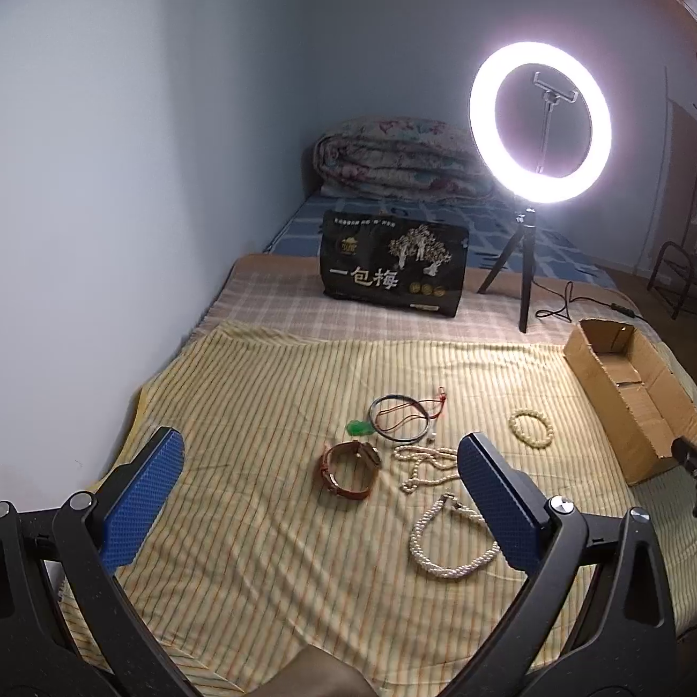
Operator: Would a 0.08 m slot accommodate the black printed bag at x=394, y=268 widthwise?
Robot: No.
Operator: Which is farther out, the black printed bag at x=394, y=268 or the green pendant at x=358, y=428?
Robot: black printed bag
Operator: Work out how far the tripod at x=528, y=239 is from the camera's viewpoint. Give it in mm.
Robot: 445
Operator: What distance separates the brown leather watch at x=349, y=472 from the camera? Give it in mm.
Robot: 310
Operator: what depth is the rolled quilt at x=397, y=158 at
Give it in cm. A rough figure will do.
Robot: 106
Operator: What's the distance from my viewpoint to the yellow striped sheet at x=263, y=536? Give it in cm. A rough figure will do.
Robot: 26
